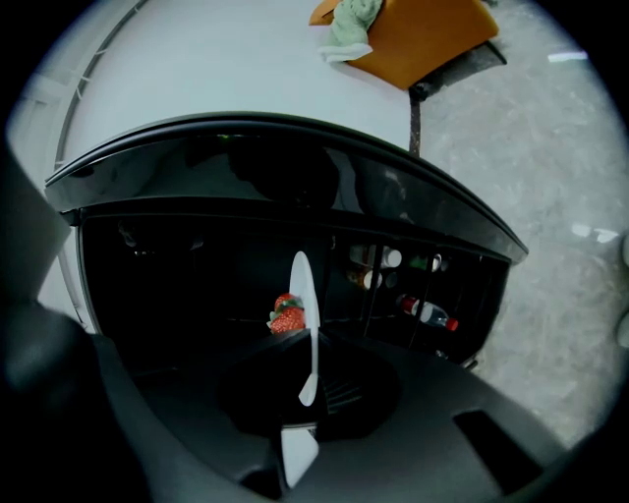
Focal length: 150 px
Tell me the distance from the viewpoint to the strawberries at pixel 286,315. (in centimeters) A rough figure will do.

13 cm

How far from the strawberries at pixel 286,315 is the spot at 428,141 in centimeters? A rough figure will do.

112 cm

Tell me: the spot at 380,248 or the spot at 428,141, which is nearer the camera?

The spot at 380,248

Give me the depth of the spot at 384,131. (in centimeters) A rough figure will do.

62 cm

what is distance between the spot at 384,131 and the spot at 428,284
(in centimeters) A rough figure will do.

82 cm

